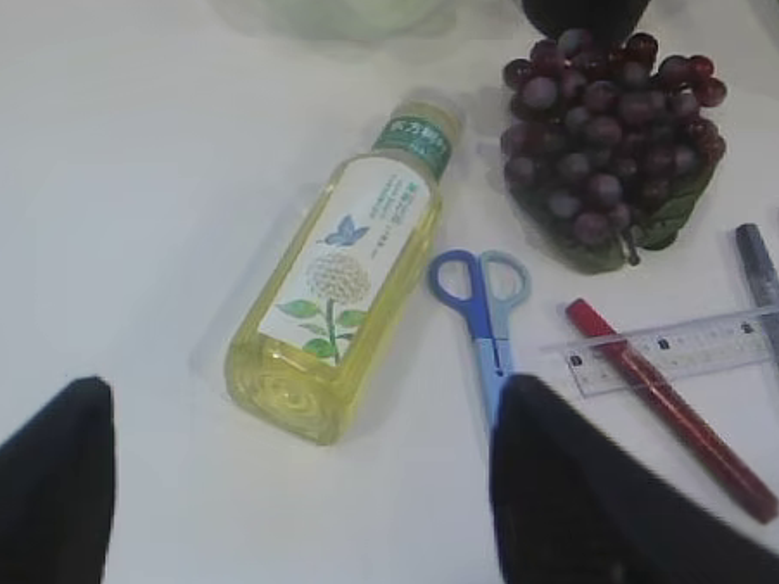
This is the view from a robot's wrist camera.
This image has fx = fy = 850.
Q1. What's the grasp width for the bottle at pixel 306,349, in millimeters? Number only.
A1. 59

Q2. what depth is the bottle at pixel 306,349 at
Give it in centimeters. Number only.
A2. 35.3

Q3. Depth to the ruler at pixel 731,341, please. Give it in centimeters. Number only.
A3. 44.1

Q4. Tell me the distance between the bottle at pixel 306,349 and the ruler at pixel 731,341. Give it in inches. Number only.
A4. 9.4

